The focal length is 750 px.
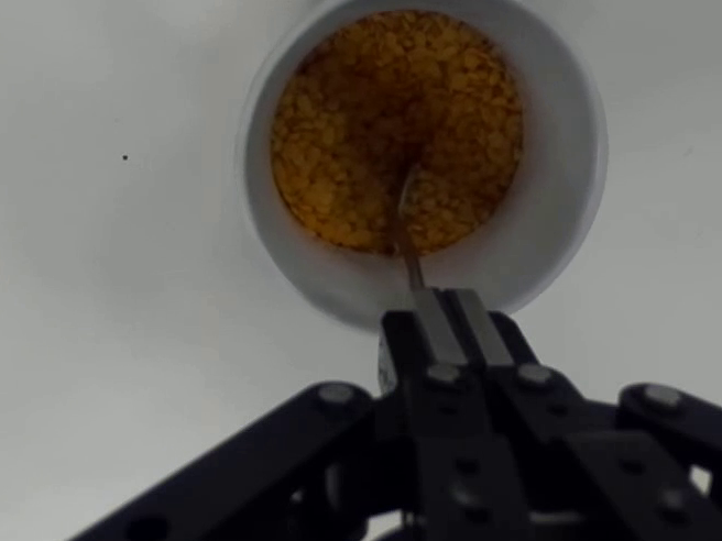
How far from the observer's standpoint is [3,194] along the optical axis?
0.27 metres

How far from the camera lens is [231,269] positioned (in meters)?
0.29

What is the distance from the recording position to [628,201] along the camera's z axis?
296mm

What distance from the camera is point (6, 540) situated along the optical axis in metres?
0.32

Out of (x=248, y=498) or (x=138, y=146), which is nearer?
(x=248, y=498)

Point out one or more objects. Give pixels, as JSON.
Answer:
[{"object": "thin metal utensil", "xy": [413, 263]}, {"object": "amber-brown fill", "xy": [396, 105]}]

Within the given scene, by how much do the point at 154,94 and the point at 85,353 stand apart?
109 mm

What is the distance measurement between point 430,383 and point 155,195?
0.19 m

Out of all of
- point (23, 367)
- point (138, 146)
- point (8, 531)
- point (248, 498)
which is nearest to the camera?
point (248, 498)

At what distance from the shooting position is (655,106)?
285 millimetres

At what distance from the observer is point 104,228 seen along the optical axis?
281mm

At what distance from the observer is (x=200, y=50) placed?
26.4 cm

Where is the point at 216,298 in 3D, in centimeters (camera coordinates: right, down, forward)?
(-5.8, 1.1, 29.5)

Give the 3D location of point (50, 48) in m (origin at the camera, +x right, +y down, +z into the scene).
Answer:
(-0.111, -0.079, 0.259)

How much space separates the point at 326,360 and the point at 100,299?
93 mm

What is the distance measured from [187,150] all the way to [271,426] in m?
0.18

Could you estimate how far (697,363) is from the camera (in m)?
0.32

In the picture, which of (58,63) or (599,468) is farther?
(58,63)
